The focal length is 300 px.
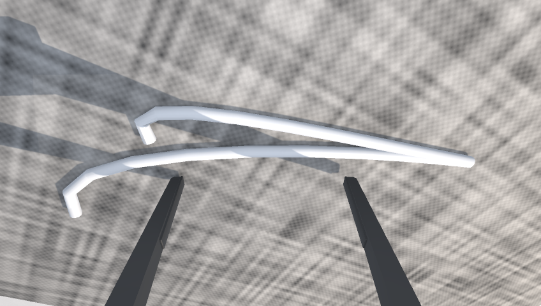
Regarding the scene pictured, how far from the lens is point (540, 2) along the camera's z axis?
9.2 cm

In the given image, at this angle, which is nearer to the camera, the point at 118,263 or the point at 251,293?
the point at 118,263

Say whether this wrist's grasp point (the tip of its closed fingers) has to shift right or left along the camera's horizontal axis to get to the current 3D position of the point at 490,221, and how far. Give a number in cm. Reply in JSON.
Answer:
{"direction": "right", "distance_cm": 11.7}

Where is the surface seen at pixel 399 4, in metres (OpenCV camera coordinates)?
(0.039, -0.045, 0.090)

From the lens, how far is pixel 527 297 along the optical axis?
20.6 centimetres

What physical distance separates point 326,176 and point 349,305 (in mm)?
117

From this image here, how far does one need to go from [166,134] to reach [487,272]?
0.669ft

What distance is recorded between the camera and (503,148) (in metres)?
0.126

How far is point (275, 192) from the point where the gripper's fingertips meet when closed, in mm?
12

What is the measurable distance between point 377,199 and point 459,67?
65 mm

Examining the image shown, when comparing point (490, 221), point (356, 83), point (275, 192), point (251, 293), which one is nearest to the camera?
point (356, 83)

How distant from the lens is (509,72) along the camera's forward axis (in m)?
0.106

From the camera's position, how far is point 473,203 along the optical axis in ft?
0.476

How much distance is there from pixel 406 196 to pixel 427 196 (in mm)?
10

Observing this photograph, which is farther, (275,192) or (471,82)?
(275,192)

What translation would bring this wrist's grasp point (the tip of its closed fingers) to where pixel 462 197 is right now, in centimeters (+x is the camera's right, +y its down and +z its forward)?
(9.4, 1.0, 1.8)

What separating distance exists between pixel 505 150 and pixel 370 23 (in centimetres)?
8.6

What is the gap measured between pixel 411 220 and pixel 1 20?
17.8 cm

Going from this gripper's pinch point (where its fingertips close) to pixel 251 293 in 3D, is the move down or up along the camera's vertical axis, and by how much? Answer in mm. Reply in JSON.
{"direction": "down", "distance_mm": 75}

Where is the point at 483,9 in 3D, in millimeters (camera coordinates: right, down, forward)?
(66, -45, 92)

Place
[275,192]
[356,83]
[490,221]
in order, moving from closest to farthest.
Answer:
[356,83] → [275,192] → [490,221]

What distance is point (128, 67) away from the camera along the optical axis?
0.097 metres

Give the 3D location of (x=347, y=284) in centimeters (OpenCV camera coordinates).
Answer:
(4.7, 8.0, 18.2)

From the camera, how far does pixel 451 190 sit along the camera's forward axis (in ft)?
0.457

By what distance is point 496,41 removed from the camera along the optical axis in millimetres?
99

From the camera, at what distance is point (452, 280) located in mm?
187

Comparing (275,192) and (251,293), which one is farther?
(251,293)
